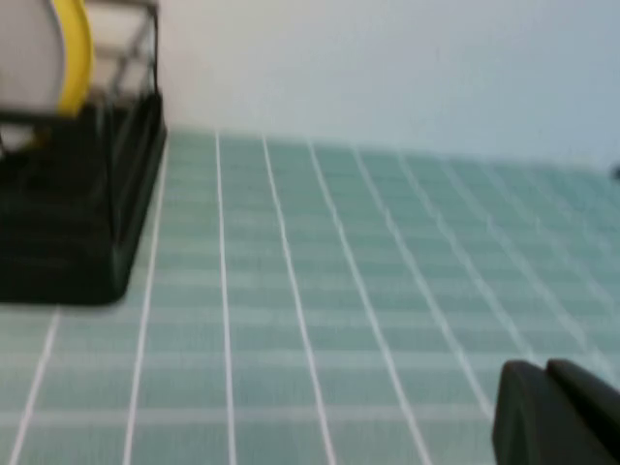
Question: How far away does the point at [343, 251] sit from the point where this was shot in inches? No need to be exact. Leave out the unit.
Answer: 14

Question: I want the one farther from the camera, the grey plate at [29, 53] or the point at [230, 425].
Answer: grey plate at [29, 53]

Question: Which is nearer to us in this shot, the point at [206, 205] or the yellow plate at [76, 53]?
Answer: yellow plate at [76, 53]

Question: How far is the point at [344, 324] from where the picture was taken in inches? No need to be exact. Leave out the unit.
Answer: 12

Question: how much farther is the point at [418, 243] compared to the point at [183, 407]
(in inches) No need to be exact. Leave out the unit.
Answer: 5

Question: The table at [320, 329] is how far from the camera in inches? No need to be exact. Leave out the unit.
Answer: 12

Question: i need the depth for the point at [392, 39]
(in inches) No need to be exact. Leave out the unit.
Answer: 17

